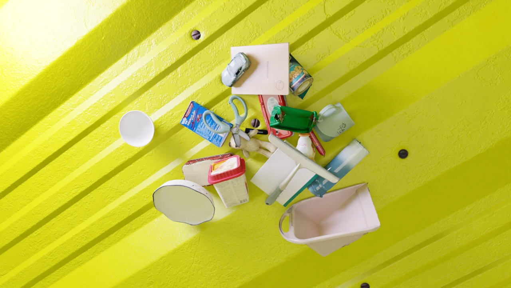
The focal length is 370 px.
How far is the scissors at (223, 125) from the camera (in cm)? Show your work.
Edges: (228, 101), (249, 138)
Physical span across the line of sight ≈ 13.3 cm
Span in pixels = √((249 - 228)² + (138 - 101)²) = 43 px
Depth = focal length × physical span / span in pixels = 370 × 13.3 / 43 = 114.4 cm
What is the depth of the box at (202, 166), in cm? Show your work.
Edges: (184, 164), (232, 155)
Physical span across the line of sight ≈ 16.1 cm
Span in pixels = √((232 - 184)² + (164 - 155)²) = 49 px
Depth = focal length × physical span / span in pixels = 370 × 16.1 / 49 = 121.6 cm
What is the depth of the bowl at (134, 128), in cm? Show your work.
Edges: (136, 110), (136, 147)
Physical span across the line of sight ≈ 12.0 cm
Span in pixels = 147 - 110 = 37 px
Depth = focal length × physical span / span in pixels = 370 × 12.0 / 37 = 120.0 cm
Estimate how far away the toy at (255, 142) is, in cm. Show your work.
Edges: (229, 146), (275, 146)
Physical span across the line of sight ≈ 14.5 cm
Span in pixels = 275 - 229 = 46 px
Depth = focal length × physical span / span in pixels = 370 × 14.5 / 46 = 116.6 cm
